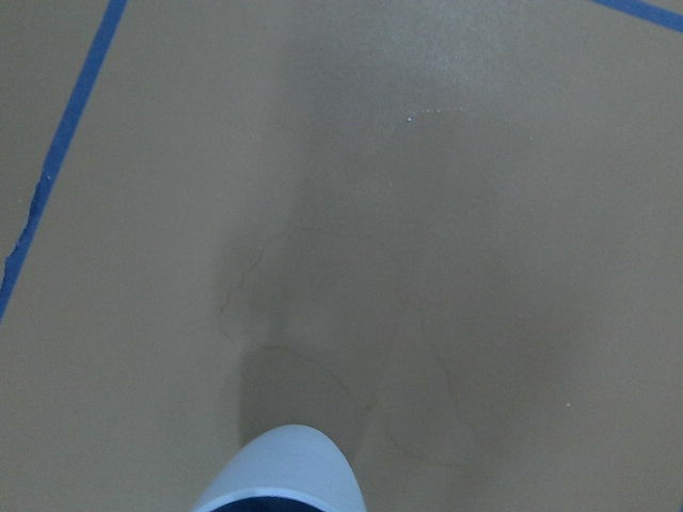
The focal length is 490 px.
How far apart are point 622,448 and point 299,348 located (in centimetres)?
19.4

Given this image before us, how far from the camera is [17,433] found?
0.276m

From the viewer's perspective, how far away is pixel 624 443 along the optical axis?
0.924 ft

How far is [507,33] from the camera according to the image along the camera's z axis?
11.25 inches

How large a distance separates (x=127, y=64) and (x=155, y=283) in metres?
0.127

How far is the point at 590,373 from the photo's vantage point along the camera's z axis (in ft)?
0.926

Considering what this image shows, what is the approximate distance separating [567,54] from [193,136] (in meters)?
0.221

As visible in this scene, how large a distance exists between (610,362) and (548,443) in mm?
59

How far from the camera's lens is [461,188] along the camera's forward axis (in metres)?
0.283

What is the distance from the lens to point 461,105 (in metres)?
0.284

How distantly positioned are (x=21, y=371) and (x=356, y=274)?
0.197 m

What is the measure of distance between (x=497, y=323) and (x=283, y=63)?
194 millimetres

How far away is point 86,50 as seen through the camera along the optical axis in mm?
282

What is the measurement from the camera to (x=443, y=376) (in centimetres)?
28.1

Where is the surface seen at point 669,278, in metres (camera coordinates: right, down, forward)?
(0.190, 0.014, 0.284)

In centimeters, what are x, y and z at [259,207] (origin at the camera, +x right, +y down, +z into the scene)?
(-4.7, -2.7, 28.1)

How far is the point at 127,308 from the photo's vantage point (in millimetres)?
279

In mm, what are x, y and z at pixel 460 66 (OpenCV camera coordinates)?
(69, -109, 285)
